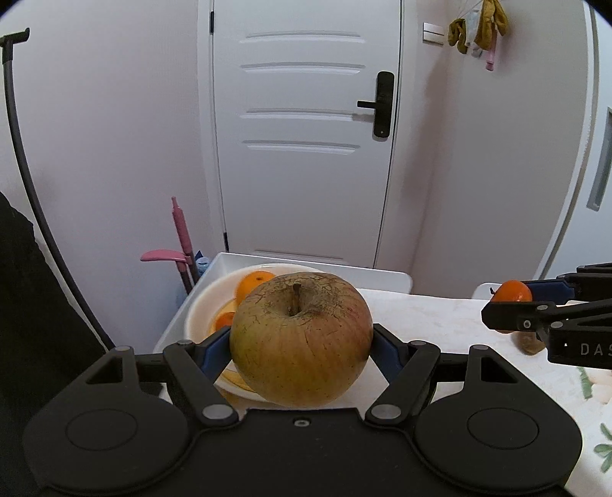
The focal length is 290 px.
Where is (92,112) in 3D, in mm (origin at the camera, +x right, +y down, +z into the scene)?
(-546, -397, 511)

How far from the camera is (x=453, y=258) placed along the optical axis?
865 millimetres

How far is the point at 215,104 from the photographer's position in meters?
1.06

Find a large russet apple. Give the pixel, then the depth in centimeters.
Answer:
[301,338], 11.0 centimeters

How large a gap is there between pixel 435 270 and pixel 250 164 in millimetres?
907

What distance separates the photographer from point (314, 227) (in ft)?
4.41

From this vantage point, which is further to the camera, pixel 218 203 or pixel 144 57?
pixel 218 203

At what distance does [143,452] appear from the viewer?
1.65 inches

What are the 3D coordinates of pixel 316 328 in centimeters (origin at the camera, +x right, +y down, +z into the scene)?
(0.6, 2.5, 11.3)

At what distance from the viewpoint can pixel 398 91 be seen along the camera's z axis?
0.93 metres

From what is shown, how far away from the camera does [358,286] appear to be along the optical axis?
39.2 centimetres

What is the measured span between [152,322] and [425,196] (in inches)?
49.18

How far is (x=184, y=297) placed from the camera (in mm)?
937

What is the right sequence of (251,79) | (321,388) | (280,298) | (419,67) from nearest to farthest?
(321,388)
(280,298)
(419,67)
(251,79)

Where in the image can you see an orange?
(254, 283)

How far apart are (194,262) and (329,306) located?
0.49 metres

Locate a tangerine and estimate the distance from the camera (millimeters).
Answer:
[512,292], 150 millimeters

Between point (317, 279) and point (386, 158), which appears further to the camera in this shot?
point (386, 158)

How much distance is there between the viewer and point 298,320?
11.6 cm

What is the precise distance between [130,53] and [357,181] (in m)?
1.02
